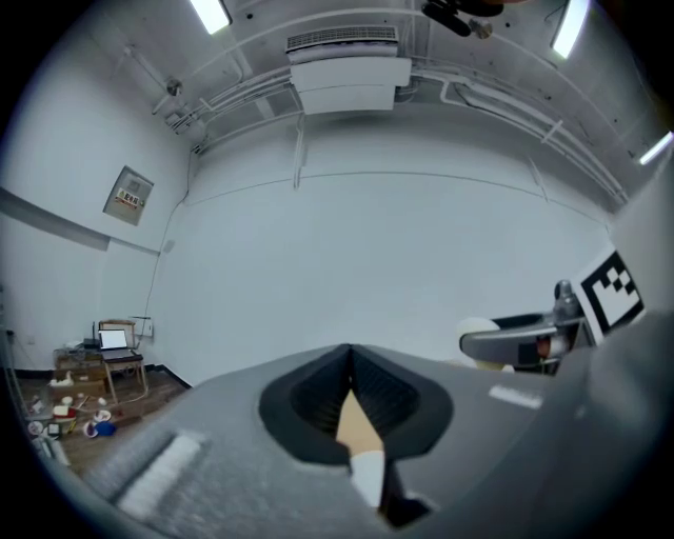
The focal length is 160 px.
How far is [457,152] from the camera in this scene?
1.041 m

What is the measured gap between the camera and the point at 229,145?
1405 millimetres

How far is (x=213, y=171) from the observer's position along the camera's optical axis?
136.0 centimetres

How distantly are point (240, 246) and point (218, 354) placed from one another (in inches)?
33.77

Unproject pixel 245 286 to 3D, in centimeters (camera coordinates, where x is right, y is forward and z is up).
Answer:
(-67.6, 103.1, -13.1)

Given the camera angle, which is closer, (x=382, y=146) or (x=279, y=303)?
(x=279, y=303)

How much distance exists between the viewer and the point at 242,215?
1159 millimetres

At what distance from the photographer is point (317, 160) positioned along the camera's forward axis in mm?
1188

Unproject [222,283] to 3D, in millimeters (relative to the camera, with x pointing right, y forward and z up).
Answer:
(-909, 1058, -117)

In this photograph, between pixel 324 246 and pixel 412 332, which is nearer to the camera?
pixel 412 332

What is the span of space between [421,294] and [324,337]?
636 millimetres

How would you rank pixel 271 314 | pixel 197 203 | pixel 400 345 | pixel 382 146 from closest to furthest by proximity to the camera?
pixel 400 345
pixel 271 314
pixel 382 146
pixel 197 203

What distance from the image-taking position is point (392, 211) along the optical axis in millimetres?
1005

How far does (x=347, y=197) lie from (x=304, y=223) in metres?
0.351

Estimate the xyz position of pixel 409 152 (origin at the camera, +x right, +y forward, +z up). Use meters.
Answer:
(0.571, 1.093, 0.976)

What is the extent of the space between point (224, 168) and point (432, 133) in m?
2.149

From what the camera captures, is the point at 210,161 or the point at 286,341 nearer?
the point at 286,341

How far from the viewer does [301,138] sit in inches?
46.15

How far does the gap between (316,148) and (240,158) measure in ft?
2.803

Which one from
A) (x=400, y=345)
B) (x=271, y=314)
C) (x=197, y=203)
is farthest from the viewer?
(x=197, y=203)

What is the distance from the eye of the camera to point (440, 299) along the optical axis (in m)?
0.861

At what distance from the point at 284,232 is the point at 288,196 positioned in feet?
1.010

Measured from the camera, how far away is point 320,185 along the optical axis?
1.114 m
